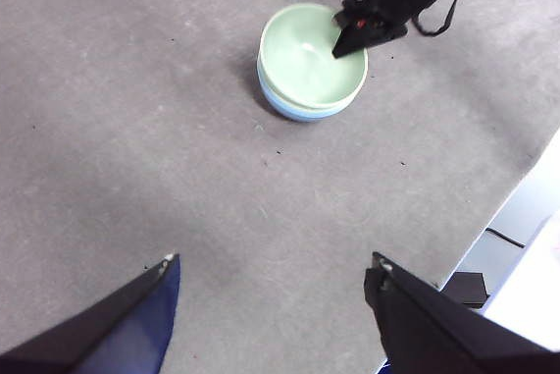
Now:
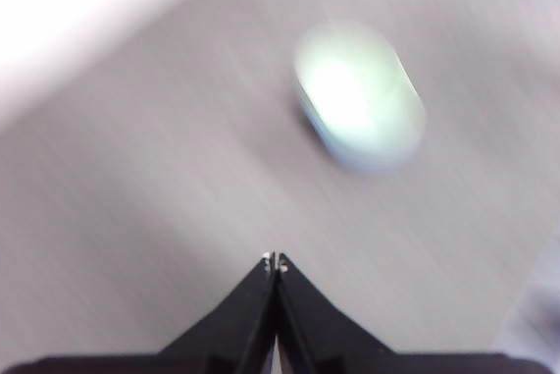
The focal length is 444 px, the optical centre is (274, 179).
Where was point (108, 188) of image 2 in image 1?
[23, 125]
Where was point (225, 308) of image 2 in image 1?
on the gripper
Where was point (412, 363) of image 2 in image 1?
on the gripper
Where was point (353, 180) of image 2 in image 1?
[293, 142]
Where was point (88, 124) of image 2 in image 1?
[4, 49]
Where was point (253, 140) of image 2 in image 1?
[192, 89]
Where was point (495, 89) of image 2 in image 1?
[440, 66]
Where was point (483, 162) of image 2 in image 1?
[421, 137]
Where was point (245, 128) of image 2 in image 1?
[185, 75]
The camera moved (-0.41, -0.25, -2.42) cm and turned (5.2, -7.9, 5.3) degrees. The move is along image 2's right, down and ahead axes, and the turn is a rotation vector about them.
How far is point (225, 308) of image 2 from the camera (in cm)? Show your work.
Same point in image 1: it moves with the camera, so can't triangulate
Depth ≈ 9.6 cm
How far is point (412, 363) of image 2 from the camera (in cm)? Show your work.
Same point in image 1: it moves with the camera, so can't triangulate
Depth ≈ 5.6 cm
